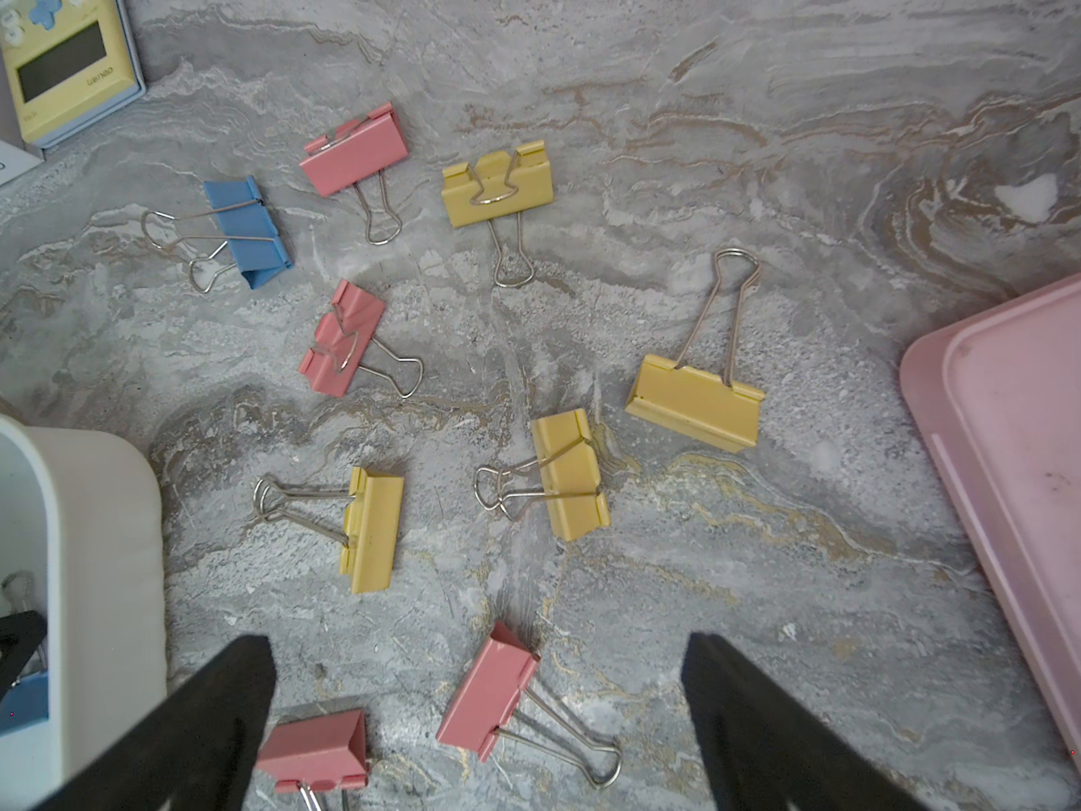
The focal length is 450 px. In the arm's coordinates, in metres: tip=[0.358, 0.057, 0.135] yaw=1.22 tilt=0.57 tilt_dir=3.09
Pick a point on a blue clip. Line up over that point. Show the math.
Blue clip: pixel (248, 234)
Spot straight below the gripper: (533, 533)
Gap right in the image ≈ -0.144 m
Gap up in the image ≈ 0.140 m
Image right, in the arm's axes = (cos(yaw), sin(yaw)) = (cos(1.22), sin(1.22)) = (0.344, 0.939)
Image up, in the arm's axes = (-sin(yaw), cos(yaw)) = (-0.939, 0.344)
Move = gap right · image right + gap up · image up = -0.144 · (0.344, 0.939) + 0.140 · (-0.939, 0.344) = (-0.181, -0.087) m
Goal = tip + move = (0.358, 0.057) + (-0.181, -0.087) = (0.177, -0.030) m
Distance to move = √((-0.181)² + (-0.087)²) = 0.201 m
Lined up to begin with (within 0.02 m)? 0.201 ≥ 0.02, so no
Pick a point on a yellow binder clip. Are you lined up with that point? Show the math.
Yellow binder clip: pixel (681, 398)
Spot straight below the gripper: (533, 533)
Gap right in the image ≈ 0.066 m
Gap up in the image ≈ 0.059 m
Image right, in the arm's axes = (cos(yaw), sin(yaw)) = (cos(1.22), sin(1.22)) = (0.344, 0.939)
Image up, in the arm's axes = (-sin(yaw), cos(yaw)) = (-0.939, 0.344)
Move = gap right · image right + gap up · image up = 0.066 · (0.344, 0.939) + 0.059 · (-0.939, 0.344) = (-0.033, 0.082) m
Goal = tip + move = (0.358, 0.057) + (-0.033, 0.082) = (0.325, 0.139) m
Distance to move = √((-0.033)² + 0.082²) = 0.088 m
Lined up (within 0.02 m)? 0.088 ≥ 0.02, so no
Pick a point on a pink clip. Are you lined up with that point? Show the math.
Pink clip: pixel (366, 144)
Spot straight below the gripper: (533, 533)
Gap right in the image ≈ -0.079 m
Gap up in the image ≈ 0.177 m
Image right, in the arm's axes = (cos(yaw), sin(yaw)) = (cos(1.22), sin(1.22)) = (0.344, 0.939)
Image up, in the arm's axes = (-sin(yaw), cos(yaw)) = (-0.939, 0.344)
Move = gap right · image right + gap up · image up = -0.079 · (0.344, 0.939) + 0.177 · (-0.939, 0.344) = (-0.193, -0.013) m
Goal = tip + move = (0.358, 0.057) + (-0.193, -0.013) = (0.165, 0.044) m
Distance to move = √((-0.193)² + (-0.013)²) = 0.193 m
Lined up (within 0.02 m)? 0.193 ≥ 0.02, so no
